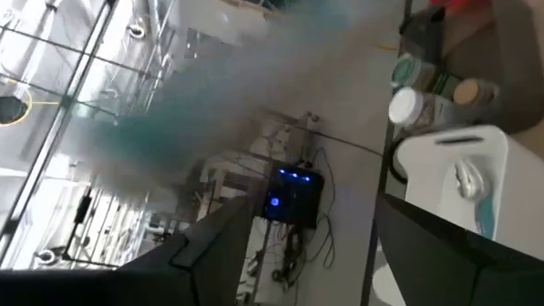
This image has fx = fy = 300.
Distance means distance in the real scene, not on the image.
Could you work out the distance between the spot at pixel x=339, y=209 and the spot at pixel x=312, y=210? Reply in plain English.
It's about 0.35 metres.

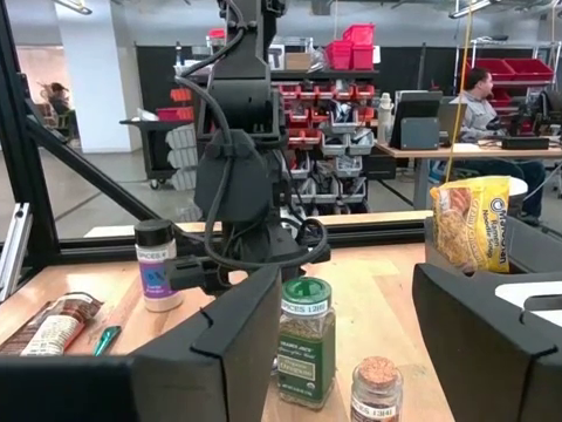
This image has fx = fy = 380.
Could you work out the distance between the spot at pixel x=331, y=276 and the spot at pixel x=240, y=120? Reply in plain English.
It's about 0.30 metres.

